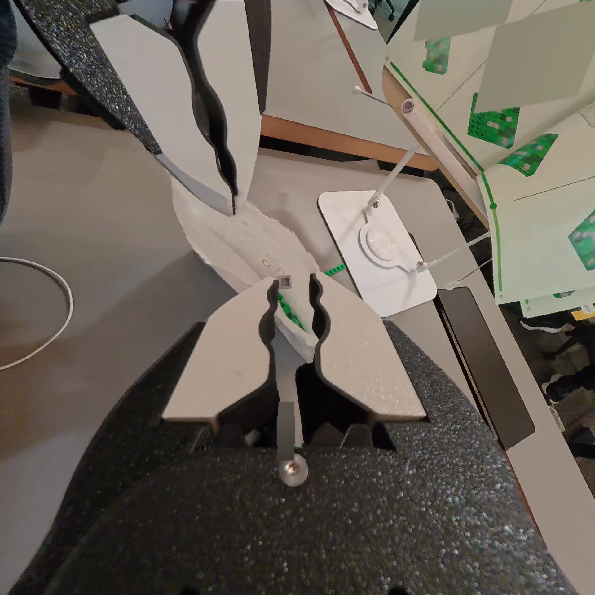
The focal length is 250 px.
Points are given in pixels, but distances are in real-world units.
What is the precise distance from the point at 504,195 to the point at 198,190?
237mm

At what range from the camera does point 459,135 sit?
26.0 cm

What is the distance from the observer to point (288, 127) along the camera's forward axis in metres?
0.388

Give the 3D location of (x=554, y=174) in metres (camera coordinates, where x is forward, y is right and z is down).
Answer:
(0.192, 0.197, -0.095)

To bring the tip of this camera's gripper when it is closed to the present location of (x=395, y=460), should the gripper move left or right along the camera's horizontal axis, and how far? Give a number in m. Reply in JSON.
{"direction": "right", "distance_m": 0.021}

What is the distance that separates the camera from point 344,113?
1.477 ft

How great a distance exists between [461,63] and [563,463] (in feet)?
1.916

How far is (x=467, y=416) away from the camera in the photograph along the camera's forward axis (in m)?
0.063

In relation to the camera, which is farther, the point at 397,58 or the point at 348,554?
the point at 397,58

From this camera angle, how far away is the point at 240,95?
0.121 m

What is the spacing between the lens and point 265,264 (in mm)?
156

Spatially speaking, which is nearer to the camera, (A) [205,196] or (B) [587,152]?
(A) [205,196]

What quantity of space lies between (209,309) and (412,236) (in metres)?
0.390

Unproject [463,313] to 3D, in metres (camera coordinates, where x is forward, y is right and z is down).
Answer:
(0.444, 0.295, 0.028)

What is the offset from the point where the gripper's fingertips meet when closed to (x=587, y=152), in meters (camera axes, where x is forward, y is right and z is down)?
(0.039, 0.214, -0.096)

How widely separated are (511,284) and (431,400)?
0.775 ft

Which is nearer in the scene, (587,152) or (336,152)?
(587,152)

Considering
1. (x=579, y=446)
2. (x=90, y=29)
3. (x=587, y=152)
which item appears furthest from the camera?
(x=579, y=446)

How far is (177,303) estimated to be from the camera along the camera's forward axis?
26.6 cm

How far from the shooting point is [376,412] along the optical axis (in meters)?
0.064

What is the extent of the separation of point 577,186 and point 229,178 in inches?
10.04

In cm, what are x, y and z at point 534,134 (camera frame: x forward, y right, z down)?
(23.0, 21.8, -15.0)

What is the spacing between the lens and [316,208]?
1.312ft

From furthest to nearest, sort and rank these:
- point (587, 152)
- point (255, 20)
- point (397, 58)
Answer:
point (397, 58) → point (587, 152) → point (255, 20)

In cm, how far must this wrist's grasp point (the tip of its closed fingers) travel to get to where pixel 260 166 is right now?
31.5

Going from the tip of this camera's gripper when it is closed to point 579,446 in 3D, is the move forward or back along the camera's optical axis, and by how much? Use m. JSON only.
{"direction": "forward", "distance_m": 1.291}

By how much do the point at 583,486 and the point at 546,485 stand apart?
9.5cm
